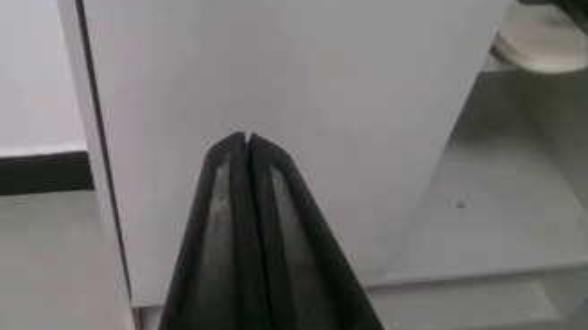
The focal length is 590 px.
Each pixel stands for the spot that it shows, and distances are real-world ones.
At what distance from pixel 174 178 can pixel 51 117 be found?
0.273 metres

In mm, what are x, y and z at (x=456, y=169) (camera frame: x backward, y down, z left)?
(-546, 4, -139)

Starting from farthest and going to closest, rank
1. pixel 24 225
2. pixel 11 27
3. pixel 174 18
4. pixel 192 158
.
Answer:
pixel 24 225 → pixel 11 27 → pixel 192 158 → pixel 174 18

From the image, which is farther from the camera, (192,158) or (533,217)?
(533,217)

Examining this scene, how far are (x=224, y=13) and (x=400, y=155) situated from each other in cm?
14.7

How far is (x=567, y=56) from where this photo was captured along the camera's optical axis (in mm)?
368

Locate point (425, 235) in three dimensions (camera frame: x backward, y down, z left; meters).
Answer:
(-0.505, 0.059, -0.105)

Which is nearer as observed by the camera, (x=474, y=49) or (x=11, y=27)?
(x=474, y=49)

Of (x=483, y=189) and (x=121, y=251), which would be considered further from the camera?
(x=483, y=189)

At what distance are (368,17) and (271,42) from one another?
0.045m

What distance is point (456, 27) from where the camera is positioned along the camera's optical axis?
0.954 ft

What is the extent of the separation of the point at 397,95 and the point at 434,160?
6.6 cm

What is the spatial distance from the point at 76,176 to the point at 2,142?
81mm

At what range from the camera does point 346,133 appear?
12.95 inches

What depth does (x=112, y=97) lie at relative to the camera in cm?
27.0

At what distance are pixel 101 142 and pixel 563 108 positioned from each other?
422 mm

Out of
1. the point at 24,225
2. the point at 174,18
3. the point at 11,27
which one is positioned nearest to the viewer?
the point at 174,18

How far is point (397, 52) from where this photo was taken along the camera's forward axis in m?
0.293

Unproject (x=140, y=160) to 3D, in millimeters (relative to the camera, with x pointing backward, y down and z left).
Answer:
(-307, -3, 83)

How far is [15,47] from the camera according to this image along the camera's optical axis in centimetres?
47.5

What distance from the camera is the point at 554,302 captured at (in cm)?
61.5

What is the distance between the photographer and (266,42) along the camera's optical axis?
270 millimetres

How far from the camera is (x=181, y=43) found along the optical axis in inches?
10.20
